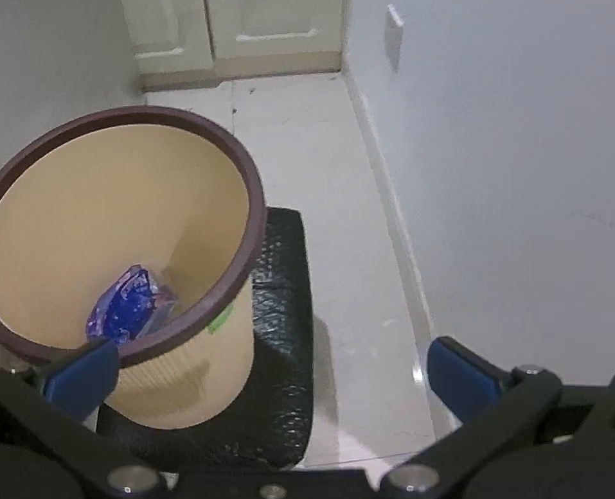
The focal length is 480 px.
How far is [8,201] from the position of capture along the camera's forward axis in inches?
14.14

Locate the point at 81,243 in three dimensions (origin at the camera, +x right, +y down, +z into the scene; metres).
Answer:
(-0.238, -0.005, 0.468)

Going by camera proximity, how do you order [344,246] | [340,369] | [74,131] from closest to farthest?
[74,131], [340,369], [344,246]

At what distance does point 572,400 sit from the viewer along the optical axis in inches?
3.08

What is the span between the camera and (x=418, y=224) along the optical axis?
31.93 inches

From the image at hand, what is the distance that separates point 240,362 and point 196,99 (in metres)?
0.922

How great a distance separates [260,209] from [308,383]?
0.931 ft

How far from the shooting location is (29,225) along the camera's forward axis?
38.8 centimetres

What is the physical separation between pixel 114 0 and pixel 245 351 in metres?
0.814

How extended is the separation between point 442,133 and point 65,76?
22.70 inches

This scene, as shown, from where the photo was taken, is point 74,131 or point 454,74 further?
point 454,74

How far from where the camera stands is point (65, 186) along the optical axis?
1.358ft

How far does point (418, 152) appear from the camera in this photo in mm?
766

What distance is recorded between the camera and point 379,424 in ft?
2.476

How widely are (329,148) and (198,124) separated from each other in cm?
73.9

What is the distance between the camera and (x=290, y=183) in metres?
1.043

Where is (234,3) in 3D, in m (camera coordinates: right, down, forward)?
(-0.173, -0.598, 1.046)

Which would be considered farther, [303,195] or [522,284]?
[303,195]

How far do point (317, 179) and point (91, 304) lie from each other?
25.34 inches

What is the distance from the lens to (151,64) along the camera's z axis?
1.138m

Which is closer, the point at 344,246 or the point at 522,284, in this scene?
the point at 522,284

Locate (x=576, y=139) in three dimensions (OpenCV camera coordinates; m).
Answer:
(0.224, -0.088, 0.344)

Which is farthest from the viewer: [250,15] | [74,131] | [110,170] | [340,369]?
[250,15]
